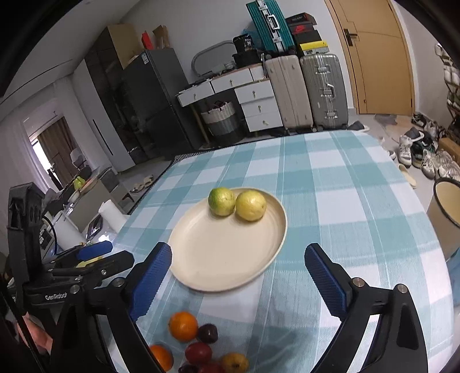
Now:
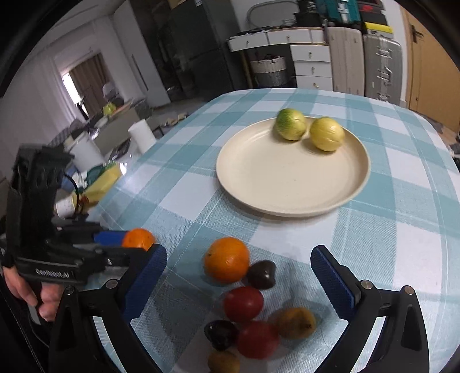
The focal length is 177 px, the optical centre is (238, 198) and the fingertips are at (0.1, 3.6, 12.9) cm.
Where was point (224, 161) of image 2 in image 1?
[173, 248]
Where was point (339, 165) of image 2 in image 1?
[265, 230]
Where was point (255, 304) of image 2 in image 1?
[205, 352]
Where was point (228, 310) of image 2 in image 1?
[188, 358]
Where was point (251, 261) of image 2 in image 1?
[199, 325]
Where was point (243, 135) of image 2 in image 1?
[186, 219]
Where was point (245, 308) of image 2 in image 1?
[198, 355]
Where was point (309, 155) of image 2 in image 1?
[239, 228]
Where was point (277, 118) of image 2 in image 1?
[209, 199]
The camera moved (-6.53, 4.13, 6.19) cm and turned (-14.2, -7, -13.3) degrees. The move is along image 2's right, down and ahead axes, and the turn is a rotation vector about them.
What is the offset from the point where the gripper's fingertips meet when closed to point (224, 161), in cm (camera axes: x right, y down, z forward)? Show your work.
Same point in image 1: (173, 248)
Lens distortion: too large to triangulate
Depth ≈ 24.1 cm
Right of the camera ≈ -1.9 cm
Down from the camera ≈ -5.2 cm
Offset = (right, down, depth) - fingertips = (-1.9, -5.2, 24.1) - (0.1, 3.6, 12.9) = (-2.0, -8.8, 11.2) cm
If I closed now, would that point be between the fingertips? no
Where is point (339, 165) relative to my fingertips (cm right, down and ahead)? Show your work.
Same point in image 1: (265, 230)
Lens distortion: too large to triangulate
Depth ≈ 20.6 cm
Right of the camera ≈ 13.4 cm
Down from the camera ≈ -4.5 cm
Offset = (right, down, depth) - fingertips = (13.4, -4.5, 20.6) - (0.1, 3.6, 12.9) = (13.3, -8.1, 7.7) cm
If I closed now, would that point be between the fingertips? no
